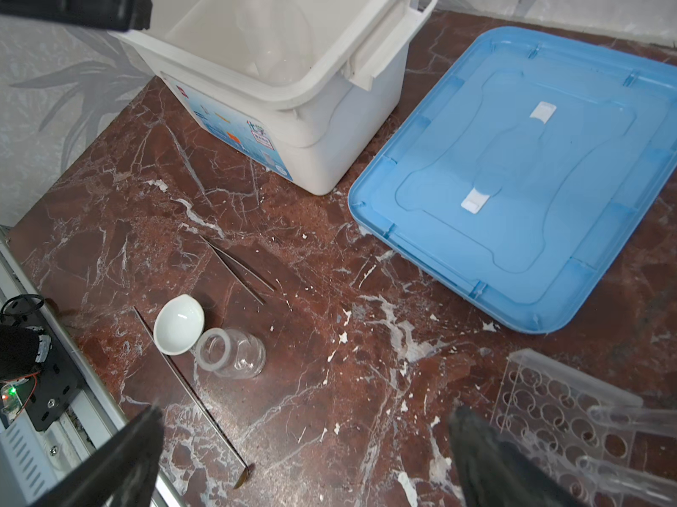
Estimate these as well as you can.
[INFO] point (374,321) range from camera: 32 cm
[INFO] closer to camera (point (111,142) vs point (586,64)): point (586,64)
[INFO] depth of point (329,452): 28 cm
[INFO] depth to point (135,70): 56 cm
